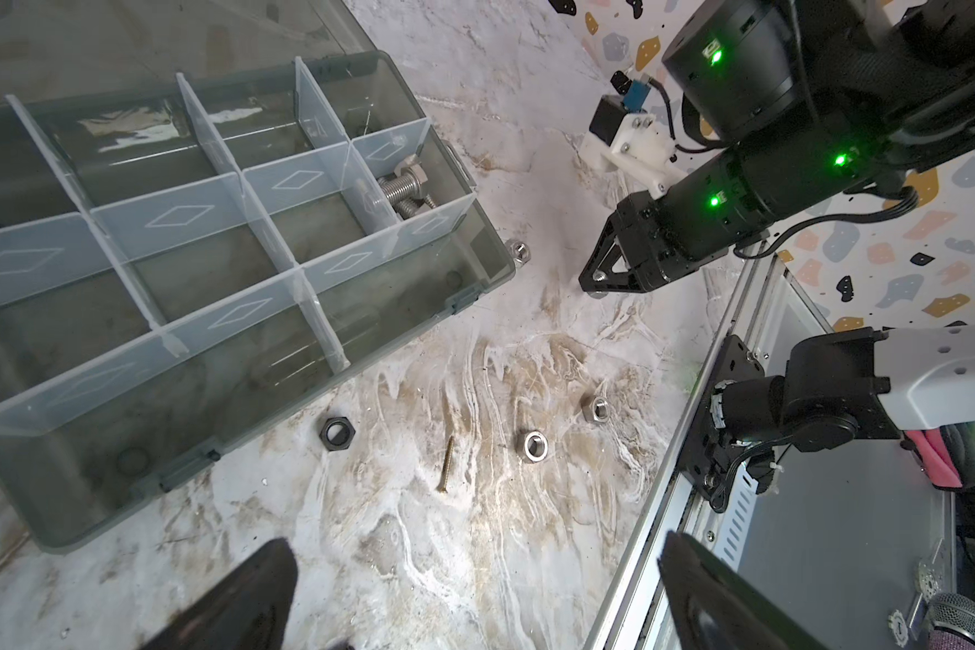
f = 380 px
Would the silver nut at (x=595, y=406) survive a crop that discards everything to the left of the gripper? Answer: yes
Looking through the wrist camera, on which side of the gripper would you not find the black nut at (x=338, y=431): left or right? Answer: right
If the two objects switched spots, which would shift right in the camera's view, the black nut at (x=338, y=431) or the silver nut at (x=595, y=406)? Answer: the black nut
